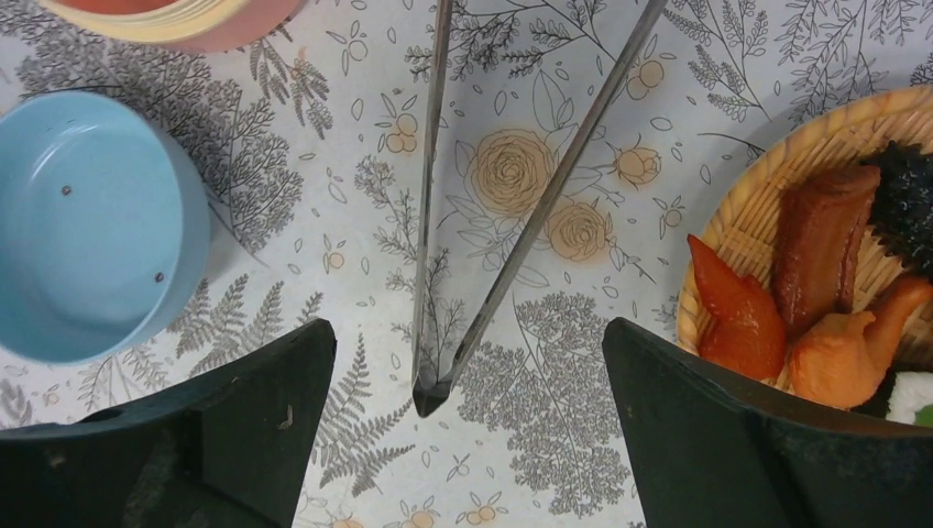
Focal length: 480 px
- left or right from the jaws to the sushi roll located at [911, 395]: Right.
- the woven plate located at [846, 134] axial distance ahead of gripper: 8.0 centimeters.
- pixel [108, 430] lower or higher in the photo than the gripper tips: Lower.
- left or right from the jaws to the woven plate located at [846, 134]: Right.
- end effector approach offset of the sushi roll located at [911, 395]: 0.7 centimeters.
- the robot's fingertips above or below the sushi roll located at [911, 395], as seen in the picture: Above.
